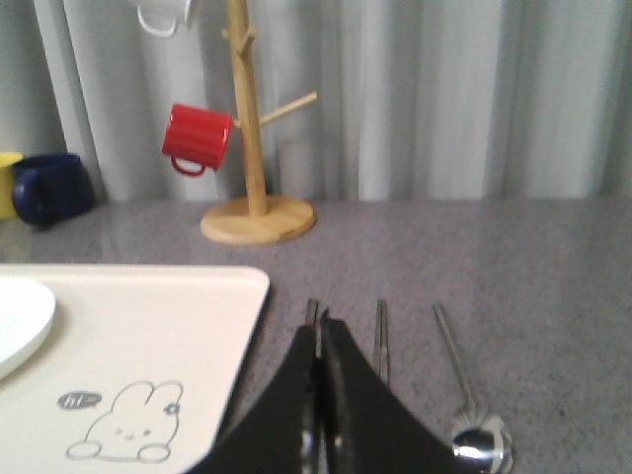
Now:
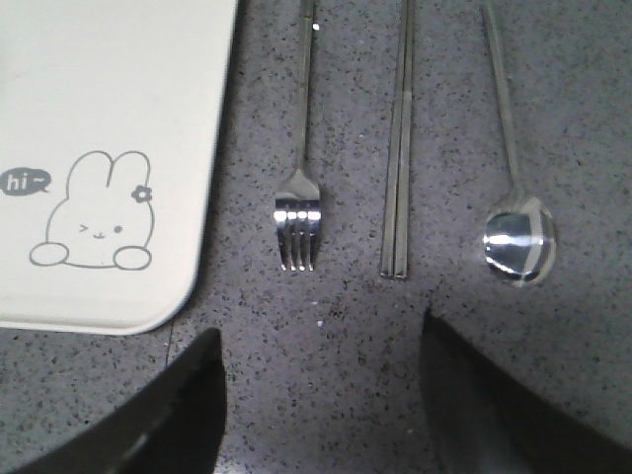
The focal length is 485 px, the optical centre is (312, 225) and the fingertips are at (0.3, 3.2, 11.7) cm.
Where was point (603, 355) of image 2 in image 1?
out of view
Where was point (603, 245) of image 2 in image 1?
[553, 450]
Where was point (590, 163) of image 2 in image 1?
[529, 394]
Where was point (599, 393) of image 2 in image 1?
out of view
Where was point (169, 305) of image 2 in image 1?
out of view
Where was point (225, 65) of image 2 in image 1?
[251, 332]
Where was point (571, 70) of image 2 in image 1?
[503, 340]
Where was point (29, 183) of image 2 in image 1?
[83, 401]
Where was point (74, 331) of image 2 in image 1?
out of view
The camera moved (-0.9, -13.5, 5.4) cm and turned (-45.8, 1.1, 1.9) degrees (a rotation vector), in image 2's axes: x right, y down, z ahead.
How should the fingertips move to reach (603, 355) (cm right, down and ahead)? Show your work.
Match in image 1: out of view, so can't triangulate
Depth: about 23.5 cm
Right of the camera: about 13.9 cm
Down from the camera: about 6.2 cm
From the fingertips = (right, down, depth) - fingertips = (13.9, 6.2, 23.5) - (0.3, 3.2, 11.7) = (13.6, 3.0, 11.8) cm
Is that point where the fingertips would close? no
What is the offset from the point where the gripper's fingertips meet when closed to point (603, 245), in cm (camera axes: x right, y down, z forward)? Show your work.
Match in image 1: (553, 450)
Lens distortion: small
Without the rotation = (553, 450) rotated by (45.8, -1.1, -1.9) degrees = (536, 32)
Disparity in y = 32 - 245 = -213 px
Pixels from centre = 32 - 225 = -193 px
Depth = (focal length * move down - pixels from centre * move ahead) / disparity = (485 * (-13.5) - (-193) * 5.4) / (-213) = (-6547.5 - (-1042.2)) / (-213) = -5505.3 / (-213) = 25.8 cm
Right of the camera: about 15.3 cm
Down from the camera: about 1.0 cm
From the fingertips = (right, down, depth) - fingertips = (15.3, 1.0, 25.8) - (0.3, 3.2, 11.7) = (15.0, -2.2, 14.1) cm
Is that point where the fingertips would close? no
